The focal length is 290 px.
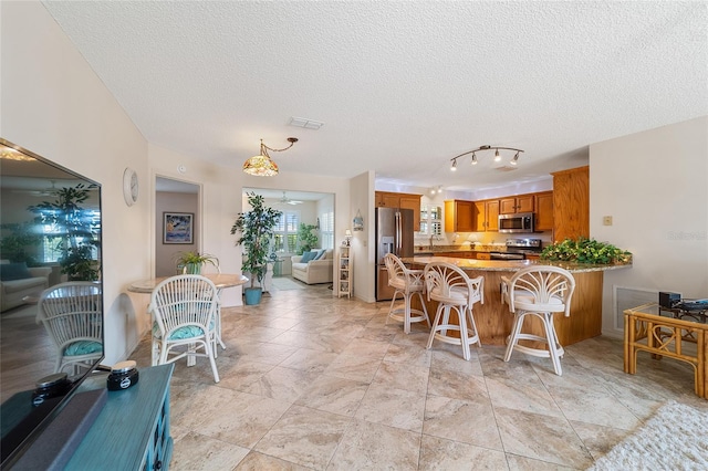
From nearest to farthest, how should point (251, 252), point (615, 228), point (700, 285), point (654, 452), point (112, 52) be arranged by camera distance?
point (654, 452) → point (112, 52) → point (700, 285) → point (615, 228) → point (251, 252)

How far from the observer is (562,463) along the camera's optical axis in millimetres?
1586

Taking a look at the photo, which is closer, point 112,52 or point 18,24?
point 18,24

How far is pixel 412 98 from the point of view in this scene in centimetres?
258

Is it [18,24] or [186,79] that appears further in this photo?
[186,79]

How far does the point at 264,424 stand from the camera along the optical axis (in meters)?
1.93

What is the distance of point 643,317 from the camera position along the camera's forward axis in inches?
103

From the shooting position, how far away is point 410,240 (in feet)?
19.6

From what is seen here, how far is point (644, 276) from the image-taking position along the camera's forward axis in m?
3.33

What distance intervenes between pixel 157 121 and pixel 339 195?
3.48m

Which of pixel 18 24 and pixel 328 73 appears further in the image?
pixel 328 73

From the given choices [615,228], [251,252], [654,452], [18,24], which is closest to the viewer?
[18,24]

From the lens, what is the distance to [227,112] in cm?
286

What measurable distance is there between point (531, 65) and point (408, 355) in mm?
2754

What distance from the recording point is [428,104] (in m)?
2.68

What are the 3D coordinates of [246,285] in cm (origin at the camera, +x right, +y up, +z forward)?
(-227, -106, 606)

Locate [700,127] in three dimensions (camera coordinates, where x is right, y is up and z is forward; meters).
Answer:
(3.55, 1.10, 2.95)

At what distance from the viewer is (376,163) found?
4.88 m

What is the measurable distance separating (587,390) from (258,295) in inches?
189

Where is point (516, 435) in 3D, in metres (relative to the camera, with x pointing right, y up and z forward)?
(1.02, -1.26, 1.82)

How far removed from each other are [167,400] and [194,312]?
995 millimetres

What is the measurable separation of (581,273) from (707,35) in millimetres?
2341

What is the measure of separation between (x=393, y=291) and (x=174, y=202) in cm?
581
